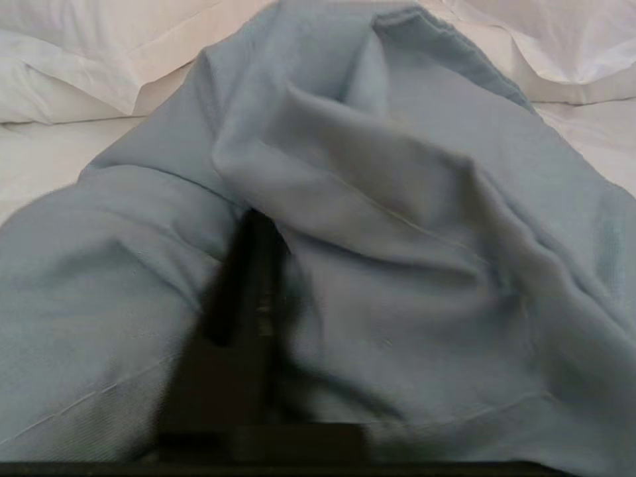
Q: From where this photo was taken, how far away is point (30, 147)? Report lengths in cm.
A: 57.8 cm
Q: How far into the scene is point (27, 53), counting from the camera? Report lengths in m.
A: 0.586 m
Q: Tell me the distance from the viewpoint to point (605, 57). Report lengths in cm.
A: 69.8 cm
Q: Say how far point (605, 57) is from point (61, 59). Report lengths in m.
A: 0.819 m
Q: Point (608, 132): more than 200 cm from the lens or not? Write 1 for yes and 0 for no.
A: 0
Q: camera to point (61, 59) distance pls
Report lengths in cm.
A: 56.9 cm
